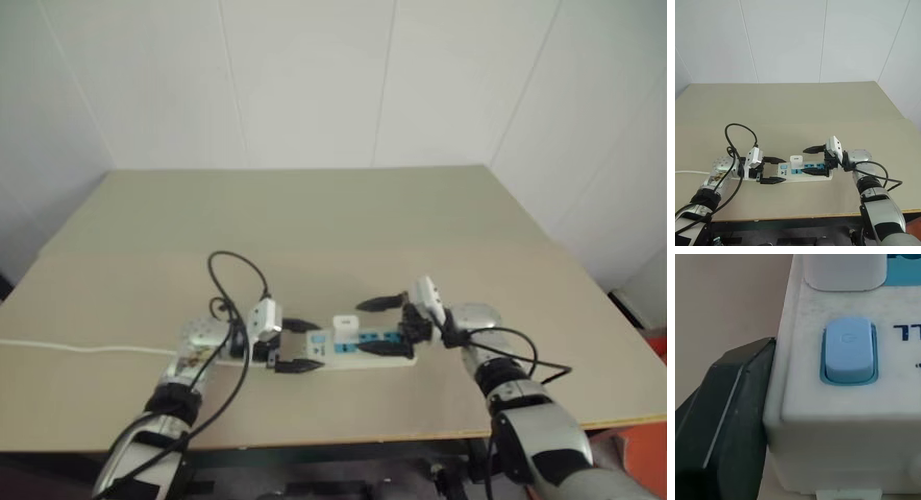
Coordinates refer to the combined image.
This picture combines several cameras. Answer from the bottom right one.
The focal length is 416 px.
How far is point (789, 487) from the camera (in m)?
0.102
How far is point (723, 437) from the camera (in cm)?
6.4
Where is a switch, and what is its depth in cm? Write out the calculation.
Position in the image: (850, 352)
Opposite edges: (822, 350), (876, 350)
Size in pixels = 876 − 822 = 54 px
Real size ≈ 1.2 cm
Depth = focal length × real size / size in pixels = 416 × 1.2 / 54 = 9.2 cm
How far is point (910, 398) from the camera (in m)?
0.088
